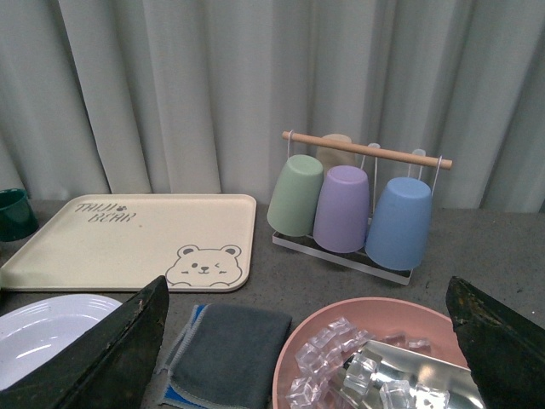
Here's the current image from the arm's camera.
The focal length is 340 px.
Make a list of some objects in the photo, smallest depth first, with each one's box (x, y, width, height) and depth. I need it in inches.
1. clear ice cube: [343, 354, 35, 44]; 11.7 in
2. clear ice cube: [295, 343, 35, 35]; 12.2 in
3. clear ice cube: [406, 338, 26, 17]; 12.7 in
4. clear ice cube: [309, 328, 31, 24]; 12.7 in
5. clear ice cube: [381, 331, 25, 17]; 13.2 in
6. pink bowl: [272, 297, 196, 112]; 13.6 in
7. dark gray cloth: [162, 304, 129, 105]; 15.0 in
8. white plate: [0, 294, 121, 96]; 16.0 in
9. blue cup: [365, 177, 67, 94]; 16.8 in
10. purple cup: [313, 165, 57, 88]; 18.0 in
11. green cup: [267, 155, 57, 82]; 19.5 in
12. cup drying rack: [272, 130, 180, 155]; 20.4 in
13. beige cup: [316, 134, 40, 41]; 22.0 in
14. cream bear tray: [0, 194, 256, 98]; 23.2 in
15. green cup: [0, 188, 38, 54]; 23.7 in

